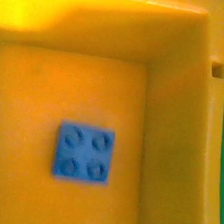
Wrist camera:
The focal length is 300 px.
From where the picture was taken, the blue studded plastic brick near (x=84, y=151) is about 7.2 inches away.
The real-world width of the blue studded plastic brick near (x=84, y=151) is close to 1.3 inches.
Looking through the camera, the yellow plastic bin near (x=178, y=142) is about 6.0 inches away.
